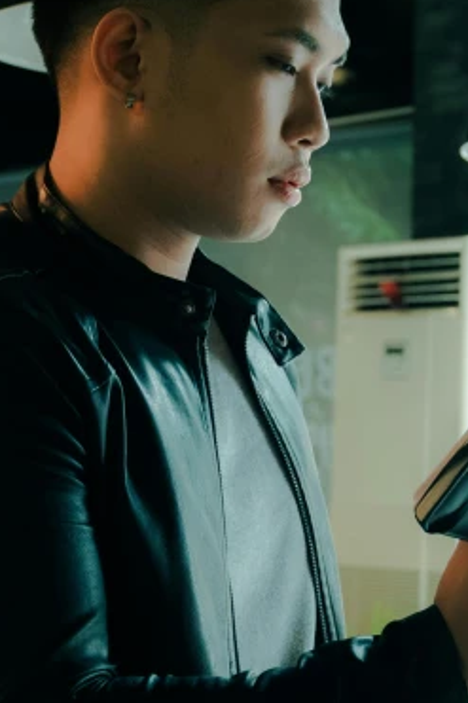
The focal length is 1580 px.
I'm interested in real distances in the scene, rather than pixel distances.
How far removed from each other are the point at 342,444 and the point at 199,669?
188 inches

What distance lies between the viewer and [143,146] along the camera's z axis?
120 centimetres

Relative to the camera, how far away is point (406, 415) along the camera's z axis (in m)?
5.64

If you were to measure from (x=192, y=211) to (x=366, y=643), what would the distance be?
369 mm

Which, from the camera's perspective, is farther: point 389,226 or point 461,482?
point 389,226

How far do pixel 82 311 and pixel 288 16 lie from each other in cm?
27

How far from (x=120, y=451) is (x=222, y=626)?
148 millimetres

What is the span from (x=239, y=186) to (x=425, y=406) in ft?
14.7

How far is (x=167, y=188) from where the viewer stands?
121cm

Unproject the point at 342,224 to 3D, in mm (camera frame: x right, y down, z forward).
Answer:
(456, -536, 6704)

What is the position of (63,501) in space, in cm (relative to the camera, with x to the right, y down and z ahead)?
(-11, 9, 100)

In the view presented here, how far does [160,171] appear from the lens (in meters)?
1.20

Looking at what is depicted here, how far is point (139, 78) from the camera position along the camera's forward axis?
3.94 ft

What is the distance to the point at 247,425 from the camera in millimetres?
1306

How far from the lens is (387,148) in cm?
656

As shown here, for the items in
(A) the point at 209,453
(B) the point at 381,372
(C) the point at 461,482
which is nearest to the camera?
(C) the point at 461,482

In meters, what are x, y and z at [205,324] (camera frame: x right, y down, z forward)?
(-0.02, -0.02, 1.24)

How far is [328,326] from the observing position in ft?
21.9

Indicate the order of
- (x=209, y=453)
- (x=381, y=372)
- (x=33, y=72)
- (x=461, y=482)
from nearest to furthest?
(x=461, y=482)
(x=209, y=453)
(x=381, y=372)
(x=33, y=72)

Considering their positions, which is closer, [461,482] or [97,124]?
[461,482]

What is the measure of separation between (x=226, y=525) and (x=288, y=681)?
8.7 inches

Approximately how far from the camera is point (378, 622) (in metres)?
5.56

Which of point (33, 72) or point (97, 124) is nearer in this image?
point (97, 124)
